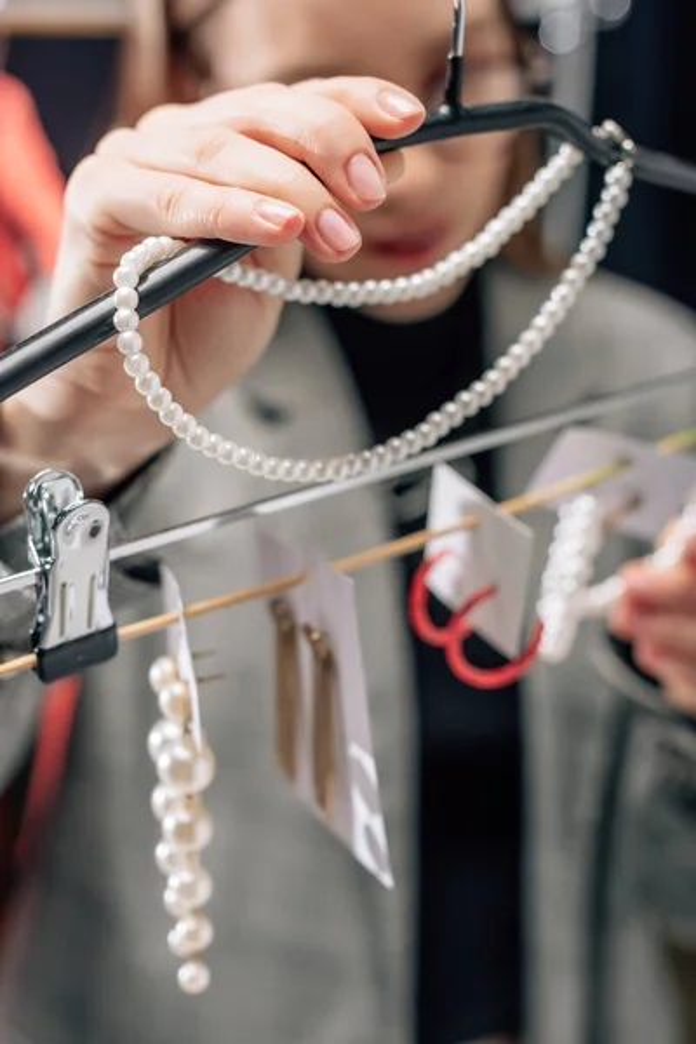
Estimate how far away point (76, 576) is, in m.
0.58
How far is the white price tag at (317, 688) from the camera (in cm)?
63.8
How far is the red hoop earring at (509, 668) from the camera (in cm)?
67.3
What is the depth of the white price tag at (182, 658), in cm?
61.6
